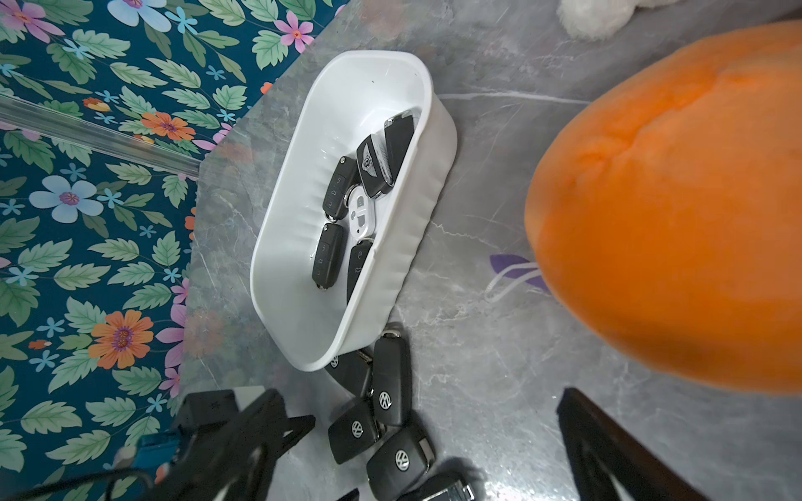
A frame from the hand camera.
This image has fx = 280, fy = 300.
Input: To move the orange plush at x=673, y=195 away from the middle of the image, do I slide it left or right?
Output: Right.
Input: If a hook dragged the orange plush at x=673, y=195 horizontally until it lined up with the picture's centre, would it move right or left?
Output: Left.
